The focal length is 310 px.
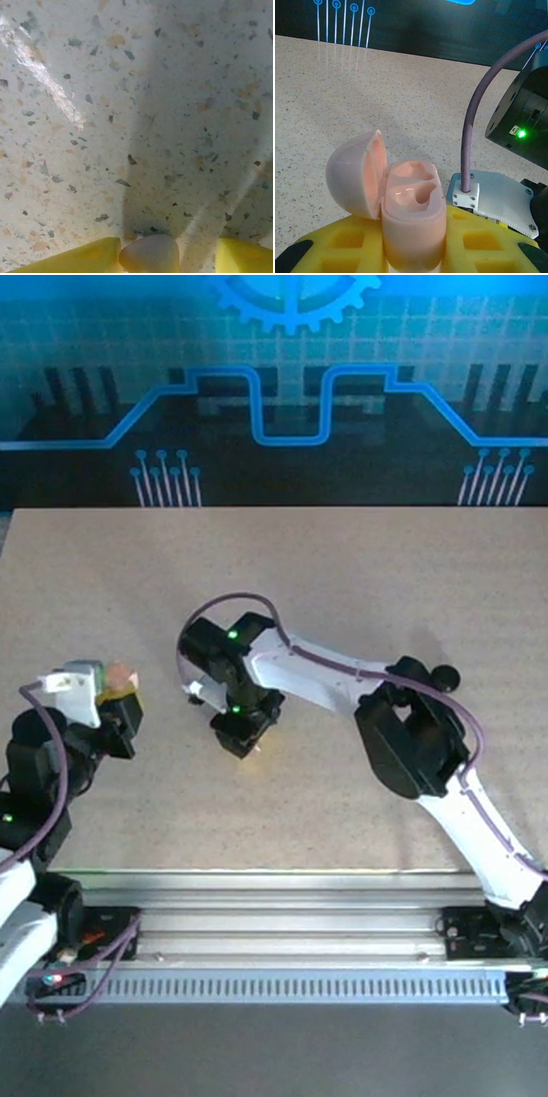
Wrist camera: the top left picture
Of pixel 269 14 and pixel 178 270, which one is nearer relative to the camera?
pixel 269 14

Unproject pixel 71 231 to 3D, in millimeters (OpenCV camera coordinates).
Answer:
(-19, 28, 96)

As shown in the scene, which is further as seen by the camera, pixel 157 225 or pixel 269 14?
pixel 157 225

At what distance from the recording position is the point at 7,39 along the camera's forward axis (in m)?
0.073

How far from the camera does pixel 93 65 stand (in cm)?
7.3

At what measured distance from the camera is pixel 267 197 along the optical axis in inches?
3.15

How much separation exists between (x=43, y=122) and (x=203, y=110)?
4.0 cm

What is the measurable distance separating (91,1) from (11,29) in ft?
0.065

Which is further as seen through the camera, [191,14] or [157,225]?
[157,225]

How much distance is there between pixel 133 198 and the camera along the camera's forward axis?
8.7cm

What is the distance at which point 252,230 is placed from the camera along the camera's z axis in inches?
3.36

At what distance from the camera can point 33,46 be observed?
0.240 feet

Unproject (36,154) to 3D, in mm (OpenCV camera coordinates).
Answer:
(-26, 5, 86)

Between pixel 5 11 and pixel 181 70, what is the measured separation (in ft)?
0.134

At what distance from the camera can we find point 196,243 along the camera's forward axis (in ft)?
0.297

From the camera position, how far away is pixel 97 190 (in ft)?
0.288

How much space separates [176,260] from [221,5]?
6.6 cm

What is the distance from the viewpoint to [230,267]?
2.85 inches

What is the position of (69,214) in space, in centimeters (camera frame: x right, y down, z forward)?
(-1.9, 2.3, 9.3)

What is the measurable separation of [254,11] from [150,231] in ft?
0.210

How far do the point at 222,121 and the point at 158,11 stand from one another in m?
0.029
